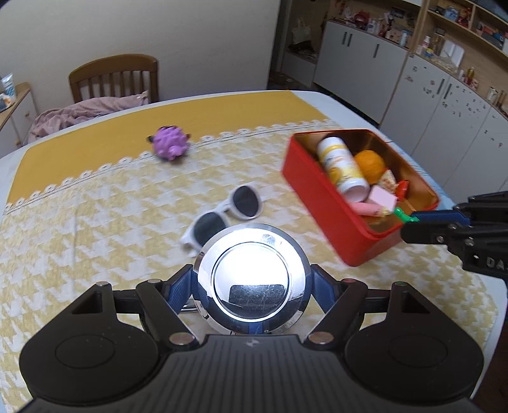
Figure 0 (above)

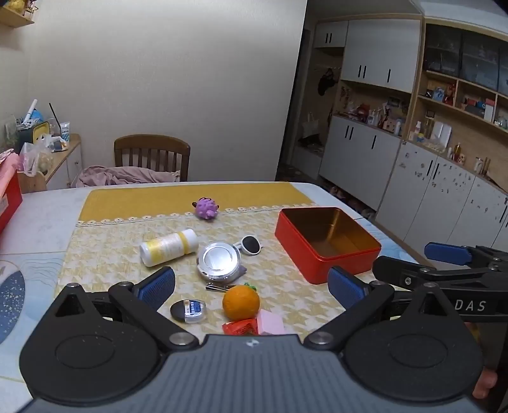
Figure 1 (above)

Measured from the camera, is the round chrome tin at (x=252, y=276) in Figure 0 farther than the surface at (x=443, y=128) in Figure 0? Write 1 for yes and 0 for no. 0
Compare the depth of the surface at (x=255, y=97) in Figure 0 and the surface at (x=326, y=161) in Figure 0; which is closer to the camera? Should be the surface at (x=326, y=161) in Figure 0.
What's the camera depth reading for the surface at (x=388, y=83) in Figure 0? It's roughly 162.4 centimeters from the lens.
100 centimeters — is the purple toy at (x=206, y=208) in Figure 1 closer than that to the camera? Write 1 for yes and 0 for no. 1
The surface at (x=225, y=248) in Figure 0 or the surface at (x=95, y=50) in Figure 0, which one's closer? Pretty sure it's the surface at (x=225, y=248) in Figure 0.
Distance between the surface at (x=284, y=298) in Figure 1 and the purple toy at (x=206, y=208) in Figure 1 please 27.5 centimeters
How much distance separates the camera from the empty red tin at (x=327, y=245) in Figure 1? 56.2 centimeters, roughly.
